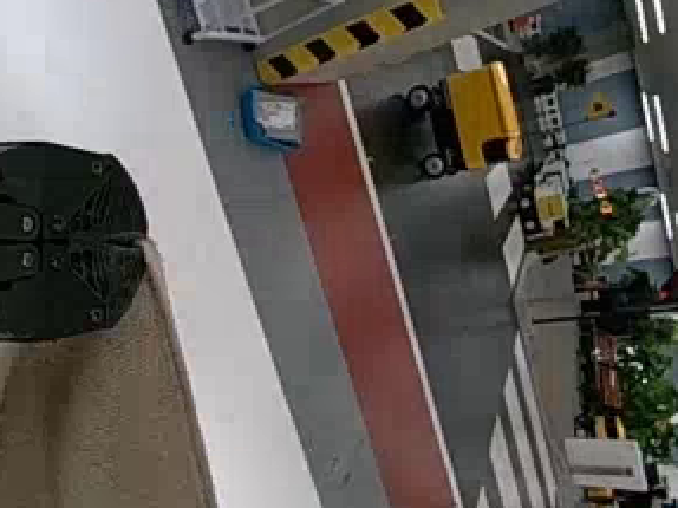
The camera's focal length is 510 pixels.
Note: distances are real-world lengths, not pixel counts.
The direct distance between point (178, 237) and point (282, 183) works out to one hundred seventy-four centimetres.
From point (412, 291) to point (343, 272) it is ninety-six centimetres.
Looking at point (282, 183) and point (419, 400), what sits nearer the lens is point (282, 183).
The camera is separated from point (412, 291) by three hundred forty-one centimetres.
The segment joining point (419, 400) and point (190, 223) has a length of two hundred eighty-nine centimetres.
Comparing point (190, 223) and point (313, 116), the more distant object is point (313, 116).
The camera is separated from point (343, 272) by two hundred fifty-nine centimetres.
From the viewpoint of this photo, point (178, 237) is fifty centimetres away.
